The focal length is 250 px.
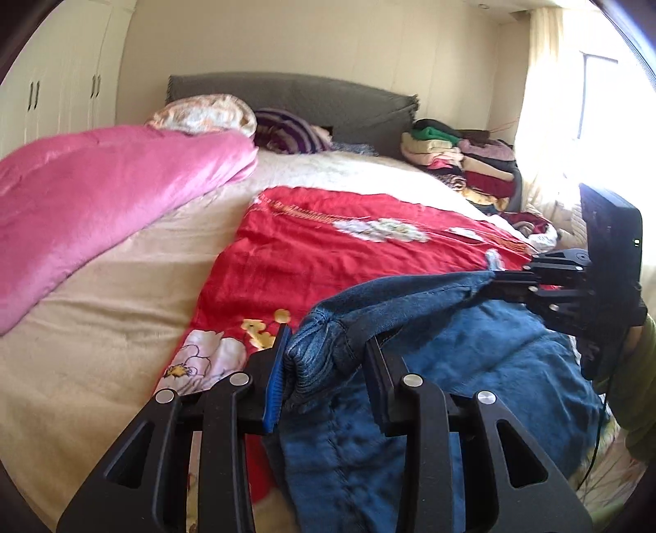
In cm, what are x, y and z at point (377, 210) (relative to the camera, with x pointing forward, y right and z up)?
(61.0, 12.8, 15.3)

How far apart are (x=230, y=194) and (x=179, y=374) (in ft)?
1.801

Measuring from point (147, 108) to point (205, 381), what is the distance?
257.6cm

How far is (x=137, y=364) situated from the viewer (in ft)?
0.601

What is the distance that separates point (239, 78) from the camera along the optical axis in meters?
1.500

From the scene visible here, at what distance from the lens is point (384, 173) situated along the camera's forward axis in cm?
112.7

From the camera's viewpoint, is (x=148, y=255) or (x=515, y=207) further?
(x=515, y=207)

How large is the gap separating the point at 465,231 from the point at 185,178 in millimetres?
716

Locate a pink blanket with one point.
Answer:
(103, 197)

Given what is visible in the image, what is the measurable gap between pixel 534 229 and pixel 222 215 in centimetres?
185.2

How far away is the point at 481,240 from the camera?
57.1 cm

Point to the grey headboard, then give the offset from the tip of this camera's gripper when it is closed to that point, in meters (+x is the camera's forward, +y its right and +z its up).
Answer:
(308, 99), offset (1.537, -0.146, 1.405)

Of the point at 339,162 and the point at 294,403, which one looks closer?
the point at 294,403

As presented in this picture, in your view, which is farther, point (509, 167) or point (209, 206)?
point (509, 167)

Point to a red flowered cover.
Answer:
[328,246]

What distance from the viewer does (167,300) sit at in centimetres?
26.2

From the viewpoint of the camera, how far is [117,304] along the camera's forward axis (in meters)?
0.233

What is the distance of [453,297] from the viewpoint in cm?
13.8

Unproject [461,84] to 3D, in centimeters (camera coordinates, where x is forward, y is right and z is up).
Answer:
(179.6, 140.8, 194.0)

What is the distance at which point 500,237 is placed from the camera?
0.622 meters
